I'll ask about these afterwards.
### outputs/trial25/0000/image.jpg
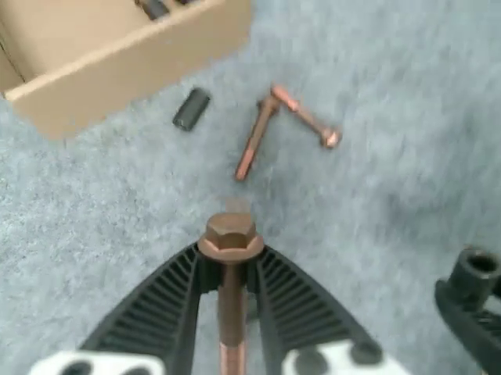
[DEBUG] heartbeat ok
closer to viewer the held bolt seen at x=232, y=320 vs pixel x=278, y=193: The held bolt seen at x=232, y=320
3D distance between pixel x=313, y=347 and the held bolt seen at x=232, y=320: 0.055 meters
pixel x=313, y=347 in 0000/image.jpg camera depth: 0.080 meters
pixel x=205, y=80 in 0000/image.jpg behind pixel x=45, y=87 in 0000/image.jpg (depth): 0.079 meters
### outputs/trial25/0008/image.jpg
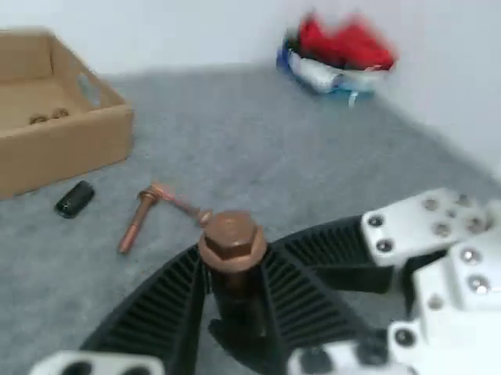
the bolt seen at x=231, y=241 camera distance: 0.105 meters
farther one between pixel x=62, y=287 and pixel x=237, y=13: Pixel x=237, y=13
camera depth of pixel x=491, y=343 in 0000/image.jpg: 0.142 meters
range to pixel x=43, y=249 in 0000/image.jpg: 0.269 meters
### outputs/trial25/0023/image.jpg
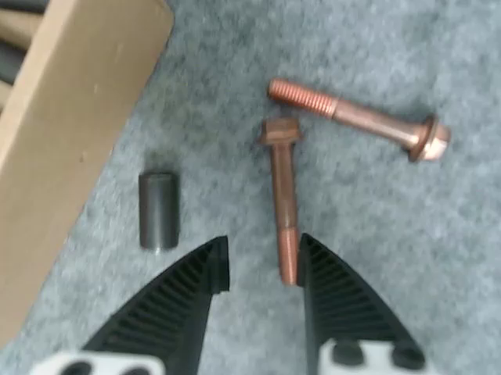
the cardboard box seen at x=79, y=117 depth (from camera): 0.128 meters
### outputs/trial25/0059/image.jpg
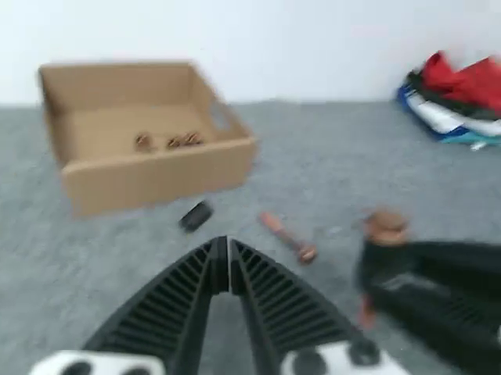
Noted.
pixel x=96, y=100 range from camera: 0.454 meters
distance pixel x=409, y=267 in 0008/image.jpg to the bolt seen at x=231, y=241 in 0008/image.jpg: 0.064 meters
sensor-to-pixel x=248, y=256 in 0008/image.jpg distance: 0.110 meters
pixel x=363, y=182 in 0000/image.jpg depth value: 0.297 meters
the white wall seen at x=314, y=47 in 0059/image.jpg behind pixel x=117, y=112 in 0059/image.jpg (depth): 0.079 meters
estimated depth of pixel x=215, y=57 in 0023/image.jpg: 0.158 meters
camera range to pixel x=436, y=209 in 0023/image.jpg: 0.157 meters
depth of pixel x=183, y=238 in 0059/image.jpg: 0.348 meters
